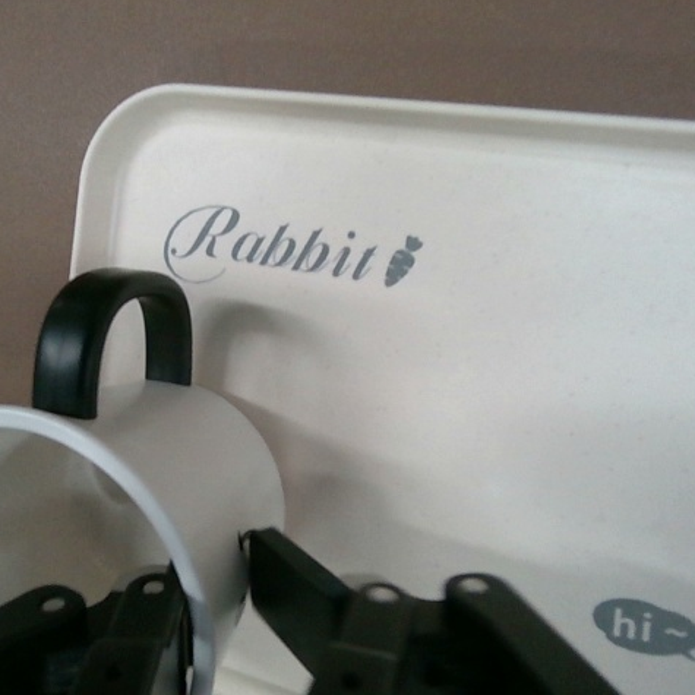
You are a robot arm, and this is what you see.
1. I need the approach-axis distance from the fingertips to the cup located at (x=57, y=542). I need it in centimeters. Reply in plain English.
Only counting the approach direction, the cup located at (x=57, y=542) is forward of the fingertip plane by 2.0 cm.
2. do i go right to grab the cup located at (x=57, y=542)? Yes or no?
No
